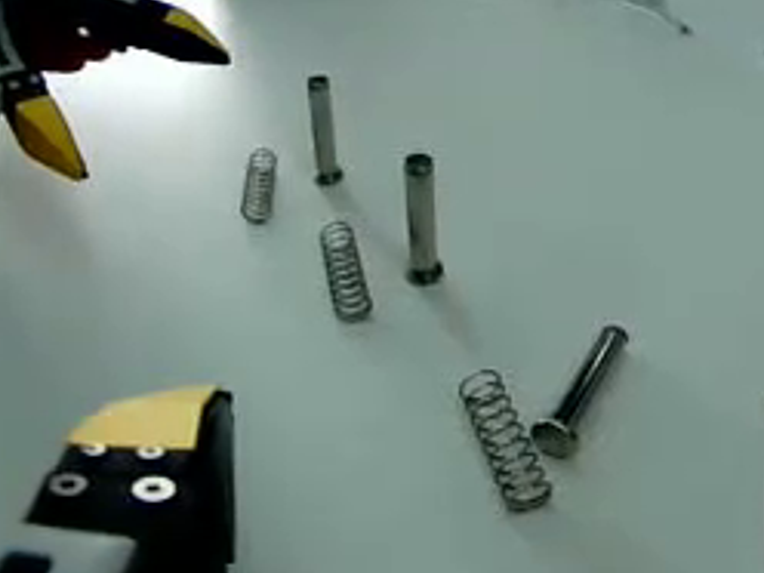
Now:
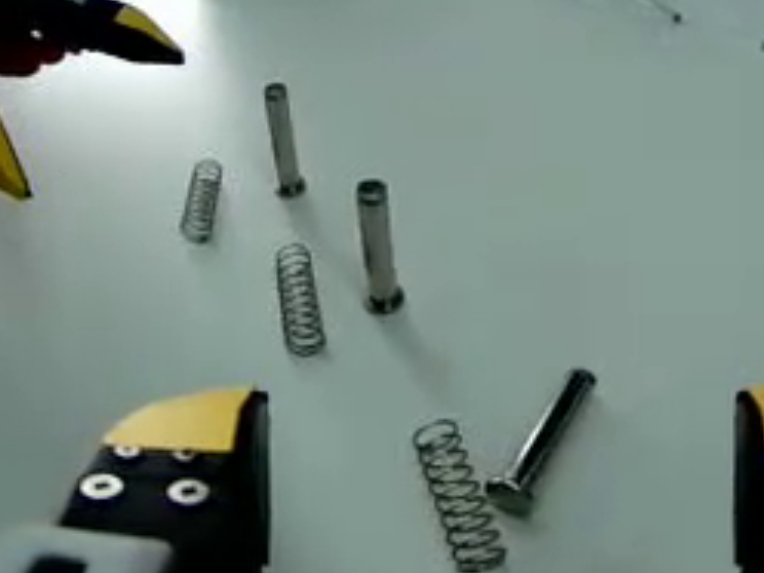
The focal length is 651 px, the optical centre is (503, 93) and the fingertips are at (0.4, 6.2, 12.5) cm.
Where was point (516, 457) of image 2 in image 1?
[559, 398]
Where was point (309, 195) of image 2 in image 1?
[346, 183]
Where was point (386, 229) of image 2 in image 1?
[430, 203]
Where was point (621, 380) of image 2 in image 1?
[651, 344]
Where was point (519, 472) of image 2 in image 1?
[562, 413]
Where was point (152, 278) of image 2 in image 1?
[205, 256]
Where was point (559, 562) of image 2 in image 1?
[599, 503]
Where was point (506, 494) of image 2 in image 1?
[551, 435]
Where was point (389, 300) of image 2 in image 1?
[430, 272]
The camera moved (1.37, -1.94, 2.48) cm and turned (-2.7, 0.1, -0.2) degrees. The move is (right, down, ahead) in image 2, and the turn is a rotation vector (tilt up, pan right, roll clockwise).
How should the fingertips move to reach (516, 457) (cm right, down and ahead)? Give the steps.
In image 1: (559, 398)
Lens distortion: too large to triangulate
Depth ≈ 18.3 cm
Right of the camera ≈ 0.4 cm
Down from the camera ≈ 11.5 cm
Offset = (right, down, depth) - fingertips = (0.4, 11.5, 18.3) - (0.4, 6.2, 12.5) = (0.0, 5.3, 5.8) cm
Between the fingers? no
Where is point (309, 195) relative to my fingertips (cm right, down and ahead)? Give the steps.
In image 1: (346, 183)
Lens distortion: small
With the camera's turn undone = (346, 183) rotated by (2.7, -0.1, 0.2) degrees = (345, 151)
Parallax in y = 151 - 195 = -44 px
Pixels from centre = 151 - 93 = 58 px
Depth = (focal length × move down - pixels from centre × move ahead) / parallax = (651 × (-1.94) - 58 × 2.48) / (-44) = (-1262.94 - 143.84) / (-44) = -1406.78 / (-44) = 32.0 cm
Right of the camera ≈ -9.9 cm
Down from the camera ≈ 5.2 cm
Offset = (right, down, depth) - fingertips = (-9.9, 5.2, 32.0) - (0.4, 6.2, 12.5) = (-10.3, -1.0, 19.5) cm
Between the fingers? no
